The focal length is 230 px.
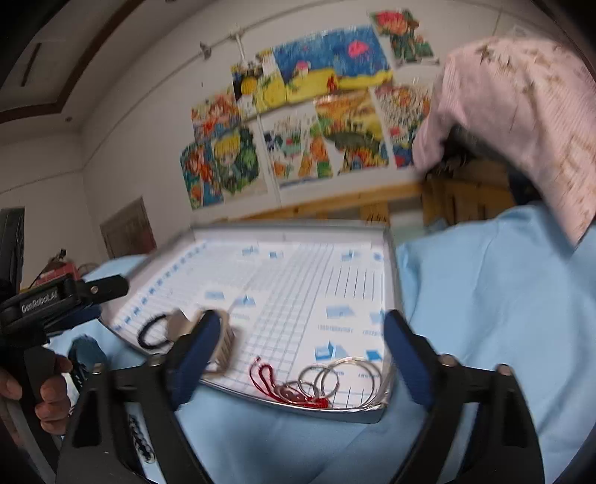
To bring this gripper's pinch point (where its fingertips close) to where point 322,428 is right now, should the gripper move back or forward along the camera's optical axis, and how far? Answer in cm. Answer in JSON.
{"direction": "back", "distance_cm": 1.8}

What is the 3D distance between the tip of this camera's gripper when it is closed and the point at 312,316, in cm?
8.1

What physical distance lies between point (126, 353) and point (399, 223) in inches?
38.99

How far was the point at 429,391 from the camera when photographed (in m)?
0.058

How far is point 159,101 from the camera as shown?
103.8 cm

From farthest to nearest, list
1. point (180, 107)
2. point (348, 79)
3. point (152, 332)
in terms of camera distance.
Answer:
point (180, 107)
point (348, 79)
point (152, 332)

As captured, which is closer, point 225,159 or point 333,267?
point 333,267

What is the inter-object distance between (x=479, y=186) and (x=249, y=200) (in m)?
0.979

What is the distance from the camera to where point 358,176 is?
927 mm

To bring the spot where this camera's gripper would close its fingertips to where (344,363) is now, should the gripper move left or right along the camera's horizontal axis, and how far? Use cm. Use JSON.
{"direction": "right", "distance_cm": 3.3}

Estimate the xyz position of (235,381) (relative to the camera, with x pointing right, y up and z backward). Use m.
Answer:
(-0.051, -0.103, -0.156)

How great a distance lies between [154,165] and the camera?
119.8 cm

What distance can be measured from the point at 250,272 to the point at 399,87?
3.247 feet

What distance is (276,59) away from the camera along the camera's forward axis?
81.1cm

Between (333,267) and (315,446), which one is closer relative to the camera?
(315,446)

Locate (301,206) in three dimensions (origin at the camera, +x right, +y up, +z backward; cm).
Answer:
(0.6, 20.2, -100.3)

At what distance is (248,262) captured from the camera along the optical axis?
1.015ft

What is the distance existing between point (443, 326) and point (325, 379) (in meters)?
0.097

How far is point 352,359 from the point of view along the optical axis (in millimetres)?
160

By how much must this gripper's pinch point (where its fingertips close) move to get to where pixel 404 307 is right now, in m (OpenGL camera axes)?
(0.078, -0.006, -0.029)

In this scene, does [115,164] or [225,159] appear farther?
[115,164]

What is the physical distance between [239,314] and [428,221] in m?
0.885

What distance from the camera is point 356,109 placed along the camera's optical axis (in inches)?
32.42

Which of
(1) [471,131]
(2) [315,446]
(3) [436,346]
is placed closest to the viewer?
(2) [315,446]

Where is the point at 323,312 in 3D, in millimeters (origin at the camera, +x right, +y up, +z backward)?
(22, -57, -208)

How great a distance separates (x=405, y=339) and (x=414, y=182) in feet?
3.072

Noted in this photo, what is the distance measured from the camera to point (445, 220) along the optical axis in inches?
30.67
